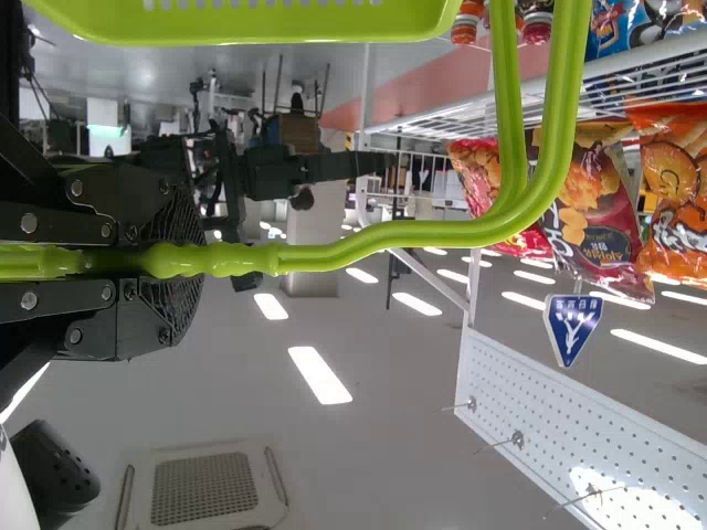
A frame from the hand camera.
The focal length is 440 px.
Question: In terms of distance from the camera, does the point at (192, 24) exceed the point at (415, 231)? (yes/no)
Answer: Yes

Question: what is distance between the green basket handle at (419, 234) and the point at (129, 35)
Reply in plain English.
Answer: I get 9.5 inches.

Question: What's the distance between the point at (537, 506) and the point at (305, 33)? Reply in plain English.
Answer: ~107.8 inches

Question: Which is at less depth: the green basket handle at (419, 234) or the point at (305, 33)? Reply in plain English.
Answer: The green basket handle at (419, 234) is nearer the lens.

Question: How far is the point at (129, 35) from where the picture was taken? Reply in plain English.
Answer: It's roughly 10.5 inches from the lens.

Question: Estimate depth: the point at (537, 506). Reply in plain English.
Answer: The depth is 91.7 inches.

